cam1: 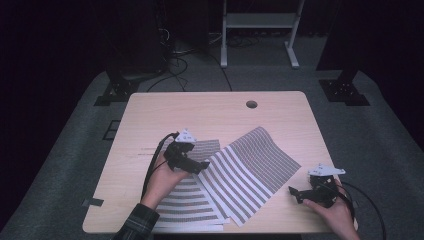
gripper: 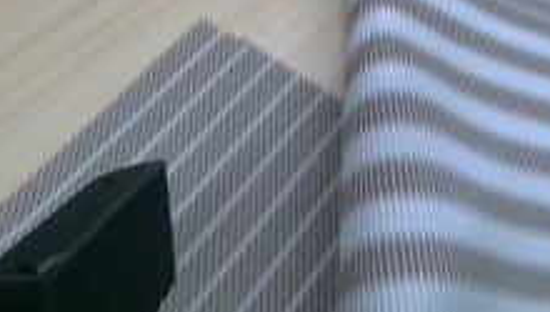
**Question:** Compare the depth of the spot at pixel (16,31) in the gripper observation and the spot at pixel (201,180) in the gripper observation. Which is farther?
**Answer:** spot at pixel (16,31) in the gripper observation

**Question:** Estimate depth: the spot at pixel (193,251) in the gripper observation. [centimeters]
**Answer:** 18.9

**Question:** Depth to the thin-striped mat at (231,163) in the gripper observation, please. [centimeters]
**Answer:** 20.4

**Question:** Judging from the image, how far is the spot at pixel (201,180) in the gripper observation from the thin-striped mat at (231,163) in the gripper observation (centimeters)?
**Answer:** 1.3

